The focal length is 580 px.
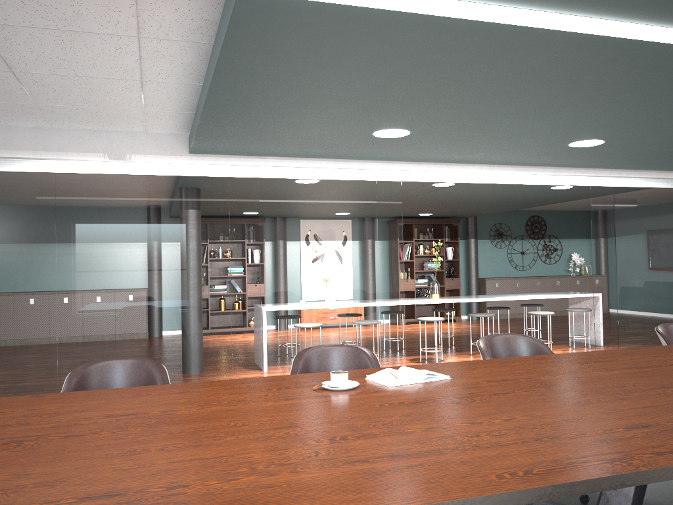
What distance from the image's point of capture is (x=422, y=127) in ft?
12.3

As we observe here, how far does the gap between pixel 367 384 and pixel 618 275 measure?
4.53 metres

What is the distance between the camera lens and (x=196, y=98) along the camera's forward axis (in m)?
3.58

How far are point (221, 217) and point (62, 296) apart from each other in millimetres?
1313

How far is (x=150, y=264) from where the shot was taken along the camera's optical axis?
449cm

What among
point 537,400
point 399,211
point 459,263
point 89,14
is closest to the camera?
point 537,400

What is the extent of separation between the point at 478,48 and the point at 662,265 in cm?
463

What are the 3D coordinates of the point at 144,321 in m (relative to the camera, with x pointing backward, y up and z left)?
(-4.46, -0.53, 1.47)

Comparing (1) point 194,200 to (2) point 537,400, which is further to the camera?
(1) point 194,200

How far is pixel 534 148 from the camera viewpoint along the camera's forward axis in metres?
4.54

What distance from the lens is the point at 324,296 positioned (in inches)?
193

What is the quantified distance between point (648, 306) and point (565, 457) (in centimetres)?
528

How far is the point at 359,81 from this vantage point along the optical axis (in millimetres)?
2784

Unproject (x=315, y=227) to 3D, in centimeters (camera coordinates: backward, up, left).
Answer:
(-489, 21, 18)

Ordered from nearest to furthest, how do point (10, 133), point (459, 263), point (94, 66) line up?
point (94, 66) → point (10, 133) → point (459, 263)

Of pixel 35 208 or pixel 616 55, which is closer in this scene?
pixel 616 55

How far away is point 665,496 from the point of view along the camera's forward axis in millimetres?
2837

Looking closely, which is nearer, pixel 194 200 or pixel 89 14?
pixel 89 14

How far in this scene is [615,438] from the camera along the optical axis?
147 cm

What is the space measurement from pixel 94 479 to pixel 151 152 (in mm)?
3516

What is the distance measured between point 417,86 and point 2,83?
2266mm

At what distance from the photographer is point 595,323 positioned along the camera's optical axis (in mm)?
5724

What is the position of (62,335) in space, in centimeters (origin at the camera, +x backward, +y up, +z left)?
(-429, -61, 202)
